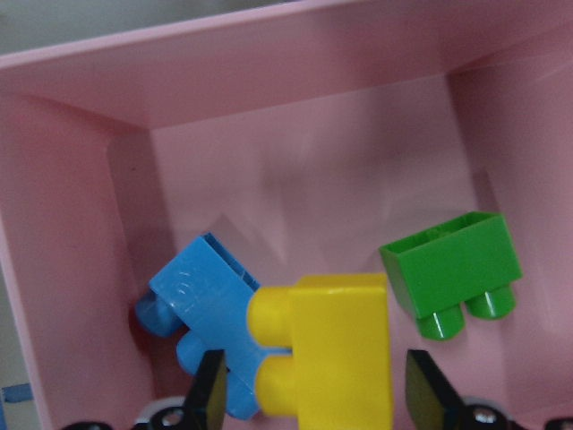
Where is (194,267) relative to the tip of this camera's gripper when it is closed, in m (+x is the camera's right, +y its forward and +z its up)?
(-0.061, 0.056, 0.031)

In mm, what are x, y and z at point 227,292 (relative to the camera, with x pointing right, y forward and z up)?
(-32, 217, -40)

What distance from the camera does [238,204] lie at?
0.250 m

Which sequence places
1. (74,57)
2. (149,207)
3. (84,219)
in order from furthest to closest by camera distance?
(149,207) > (84,219) > (74,57)

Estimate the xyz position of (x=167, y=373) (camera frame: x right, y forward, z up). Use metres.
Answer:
(-0.071, 0.244, -0.092)

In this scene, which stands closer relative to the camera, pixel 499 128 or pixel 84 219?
pixel 84 219

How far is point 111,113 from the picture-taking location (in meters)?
0.206

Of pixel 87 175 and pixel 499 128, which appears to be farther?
pixel 499 128

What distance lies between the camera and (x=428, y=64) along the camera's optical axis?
235 mm

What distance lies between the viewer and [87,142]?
0.219 metres

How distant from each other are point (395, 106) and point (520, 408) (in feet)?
0.680

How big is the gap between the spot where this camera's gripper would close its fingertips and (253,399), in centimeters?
7.9

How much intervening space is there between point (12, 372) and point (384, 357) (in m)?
0.227

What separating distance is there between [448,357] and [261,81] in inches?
7.89

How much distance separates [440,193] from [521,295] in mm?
84

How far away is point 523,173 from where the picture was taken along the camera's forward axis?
26.1 centimetres

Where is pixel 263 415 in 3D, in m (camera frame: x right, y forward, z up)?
(-0.015, 0.253, -0.121)

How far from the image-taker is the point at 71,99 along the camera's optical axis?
0.587 ft

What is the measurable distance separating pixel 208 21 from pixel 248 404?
18.5 cm

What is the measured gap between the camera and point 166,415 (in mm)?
114

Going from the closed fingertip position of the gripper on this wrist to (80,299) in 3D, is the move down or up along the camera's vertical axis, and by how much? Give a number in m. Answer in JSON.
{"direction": "up", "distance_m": 0.021}

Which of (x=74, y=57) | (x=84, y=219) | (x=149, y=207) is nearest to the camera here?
(x=74, y=57)

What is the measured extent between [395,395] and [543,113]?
20.1 centimetres

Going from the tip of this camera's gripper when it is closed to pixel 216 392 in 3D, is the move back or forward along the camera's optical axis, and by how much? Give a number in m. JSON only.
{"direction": "back", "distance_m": 0.027}

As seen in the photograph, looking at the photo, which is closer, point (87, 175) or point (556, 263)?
point (87, 175)

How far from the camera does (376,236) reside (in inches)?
10.08

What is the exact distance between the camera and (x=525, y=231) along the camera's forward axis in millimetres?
262
